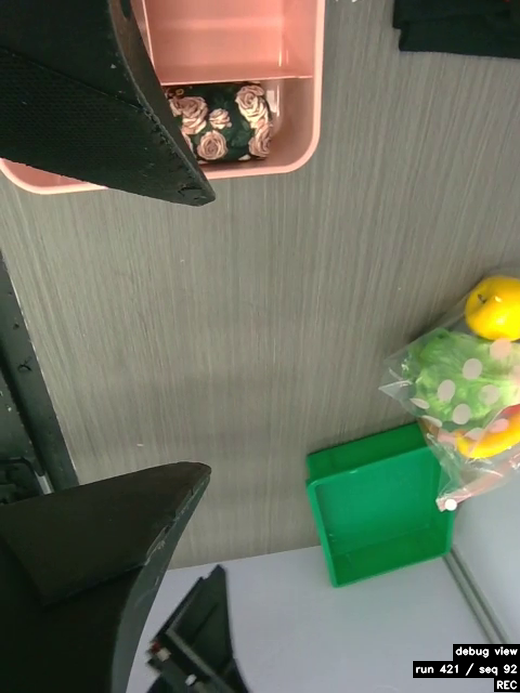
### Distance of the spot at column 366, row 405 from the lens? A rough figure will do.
Approx. 0.64 meters

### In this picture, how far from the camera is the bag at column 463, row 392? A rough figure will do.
Approx. 0.51 meters

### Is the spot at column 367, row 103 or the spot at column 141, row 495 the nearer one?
The spot at column 141, row 495

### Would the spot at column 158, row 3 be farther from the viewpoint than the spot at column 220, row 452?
No

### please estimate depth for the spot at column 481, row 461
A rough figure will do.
Approx. 0.60 meters

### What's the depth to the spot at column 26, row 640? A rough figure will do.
Approx. 0.07 meters

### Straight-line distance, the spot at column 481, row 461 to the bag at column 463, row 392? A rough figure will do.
Approx. 0.16 meters

